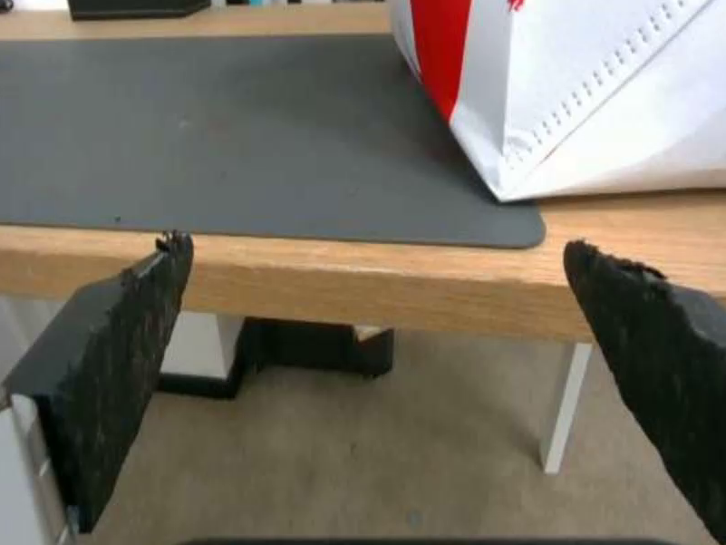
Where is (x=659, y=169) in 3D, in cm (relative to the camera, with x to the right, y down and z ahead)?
(14.1, -3.7, 21.3)

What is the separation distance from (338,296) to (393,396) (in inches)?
41.41

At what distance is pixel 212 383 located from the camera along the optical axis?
120.6cm

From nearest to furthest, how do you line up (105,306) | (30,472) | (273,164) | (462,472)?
1. (30,472)
2. (105,306)
3. (273,164)
4. (462,472)

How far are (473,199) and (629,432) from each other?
1.152 m

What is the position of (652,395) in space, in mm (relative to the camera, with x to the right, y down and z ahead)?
(61, 20, 97)

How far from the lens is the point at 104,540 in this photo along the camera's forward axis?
957mm

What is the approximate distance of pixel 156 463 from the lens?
1.076 meters

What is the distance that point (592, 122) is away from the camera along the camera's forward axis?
0.677 feet

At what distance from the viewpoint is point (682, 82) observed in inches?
7.85

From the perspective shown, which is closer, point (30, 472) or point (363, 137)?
point (30, 472)

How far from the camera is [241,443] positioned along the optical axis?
1114 mm

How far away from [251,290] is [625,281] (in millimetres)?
151

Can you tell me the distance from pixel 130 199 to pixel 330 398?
100.7 cm

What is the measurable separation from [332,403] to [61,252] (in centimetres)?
102.5

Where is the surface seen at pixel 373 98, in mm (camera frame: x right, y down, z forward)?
(9, -106, 353)

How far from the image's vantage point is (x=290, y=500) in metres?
1.021

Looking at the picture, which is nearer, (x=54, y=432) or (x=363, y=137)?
(x=54, y=432)

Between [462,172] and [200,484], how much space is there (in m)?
1.002

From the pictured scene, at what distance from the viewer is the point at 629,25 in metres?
0.193

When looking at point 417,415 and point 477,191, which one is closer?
point 477,191

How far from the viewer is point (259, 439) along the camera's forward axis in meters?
1.121

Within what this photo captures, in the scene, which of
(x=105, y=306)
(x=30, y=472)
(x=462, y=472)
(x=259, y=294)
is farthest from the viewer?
(x=462, y=472)
